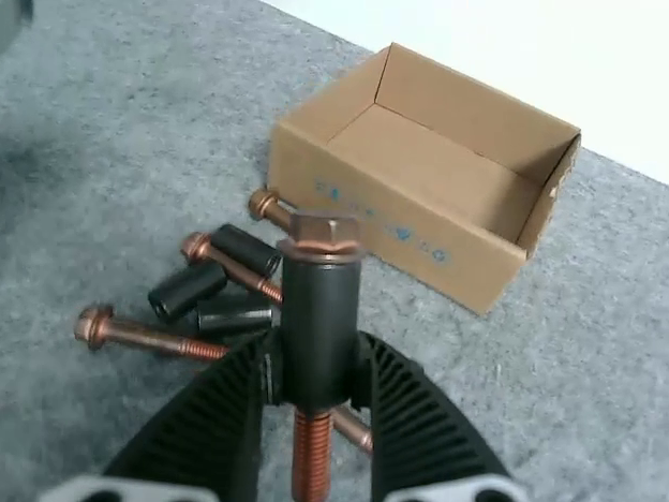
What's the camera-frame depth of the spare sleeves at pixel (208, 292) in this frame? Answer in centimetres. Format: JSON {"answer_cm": 23.5}
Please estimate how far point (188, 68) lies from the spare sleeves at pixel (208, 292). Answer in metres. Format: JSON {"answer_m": 0.218}
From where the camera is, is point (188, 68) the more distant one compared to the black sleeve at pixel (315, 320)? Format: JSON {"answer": true}
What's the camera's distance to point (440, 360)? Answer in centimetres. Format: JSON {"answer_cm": 24.5}
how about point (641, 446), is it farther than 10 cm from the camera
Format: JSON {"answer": true}
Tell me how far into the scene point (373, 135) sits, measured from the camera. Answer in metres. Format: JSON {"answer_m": 0.357}
